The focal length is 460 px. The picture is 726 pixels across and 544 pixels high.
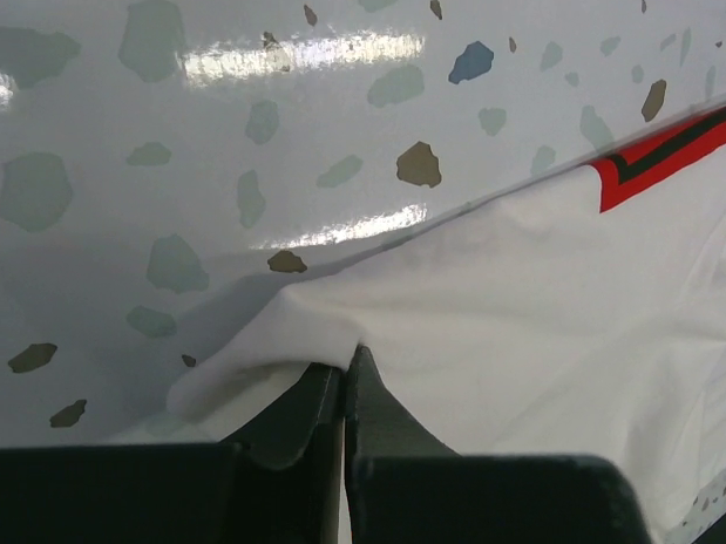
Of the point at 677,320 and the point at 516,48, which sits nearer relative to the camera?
the point at 516,48

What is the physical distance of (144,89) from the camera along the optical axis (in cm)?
11.2

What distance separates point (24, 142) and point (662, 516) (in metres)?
0.420

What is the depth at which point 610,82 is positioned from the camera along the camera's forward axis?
189mm

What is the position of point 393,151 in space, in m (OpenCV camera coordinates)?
(0.010, -0.039, 0.151)

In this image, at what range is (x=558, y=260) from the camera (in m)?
0.201

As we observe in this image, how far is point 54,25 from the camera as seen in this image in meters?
0.101

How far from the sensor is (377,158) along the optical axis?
0.149 m

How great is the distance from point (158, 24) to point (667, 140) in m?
0.217

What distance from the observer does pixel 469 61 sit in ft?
0.503

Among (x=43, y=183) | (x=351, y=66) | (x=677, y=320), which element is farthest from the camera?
(x=677, y=320)

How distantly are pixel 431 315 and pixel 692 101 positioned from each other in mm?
175

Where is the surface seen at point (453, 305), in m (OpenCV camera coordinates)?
(0.035, 0.013, 0.178)

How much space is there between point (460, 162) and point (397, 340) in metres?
0.069

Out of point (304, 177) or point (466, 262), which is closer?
point (304, 177)

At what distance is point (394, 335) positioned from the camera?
168 mm

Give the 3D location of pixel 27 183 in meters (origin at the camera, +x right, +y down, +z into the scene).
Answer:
(-0.078, -0.021, 0.107)

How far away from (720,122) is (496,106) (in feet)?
0.469

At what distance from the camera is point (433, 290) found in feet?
0.557

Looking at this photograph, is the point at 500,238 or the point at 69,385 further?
the point at 500,238

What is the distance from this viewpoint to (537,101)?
0.568 feet

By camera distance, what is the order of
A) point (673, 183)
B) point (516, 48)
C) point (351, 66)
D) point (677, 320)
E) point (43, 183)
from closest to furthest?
point (43, 183)
point (351, 66)
point (516, 48)
point (673, 183)
point (677, 320)

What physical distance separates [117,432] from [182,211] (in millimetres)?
70
